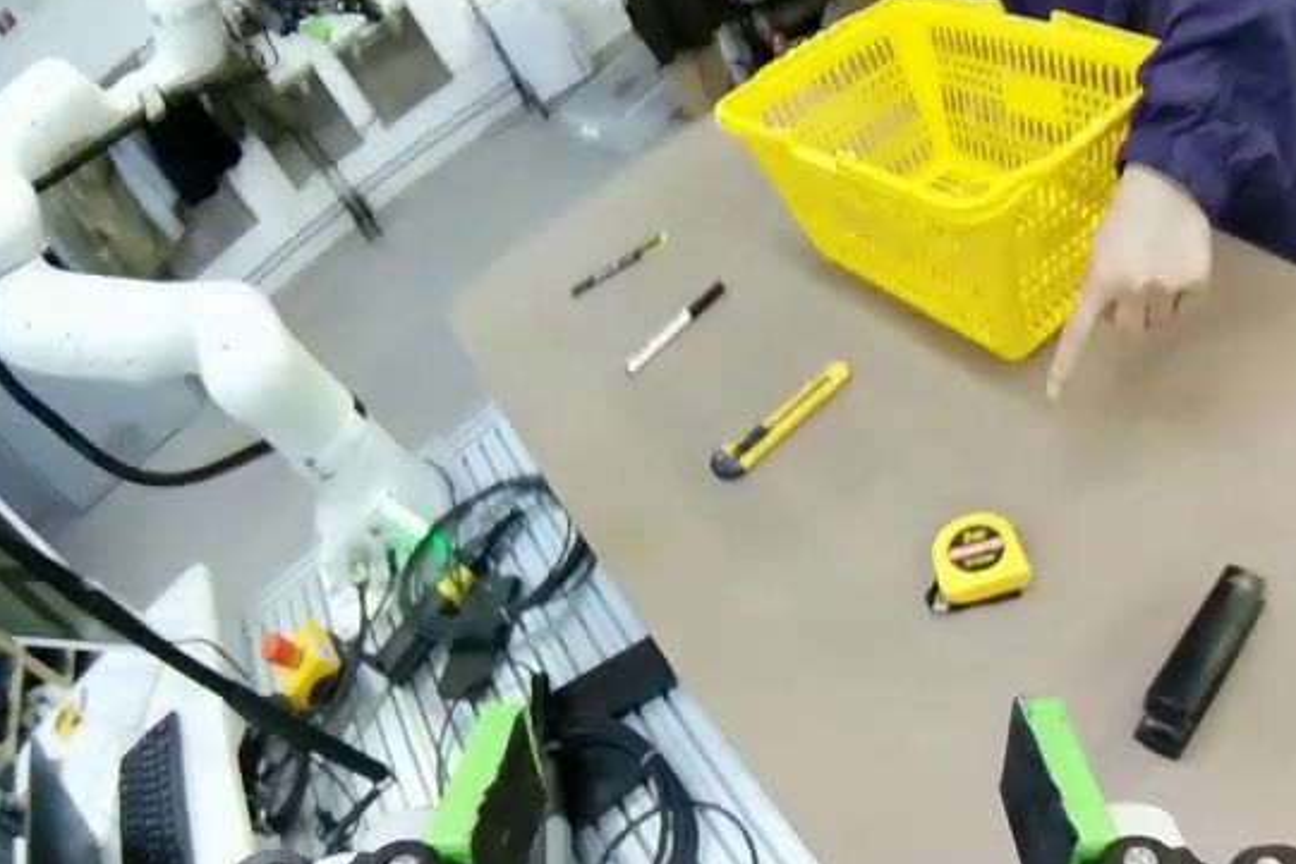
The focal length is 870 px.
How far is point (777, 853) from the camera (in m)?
0.642
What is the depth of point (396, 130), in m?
3.927
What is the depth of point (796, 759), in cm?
54.1
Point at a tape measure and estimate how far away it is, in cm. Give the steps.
Position in the image: (976, 558)
Opposite edges: (930, 561), (1028, 561)
Span in pixels = 1028 − 930 = 98 px
True span ≈ 6.6 cm
Depth = focal length × true span / span in pixels = 870 × 6.6 / 98 = 58.6 cm
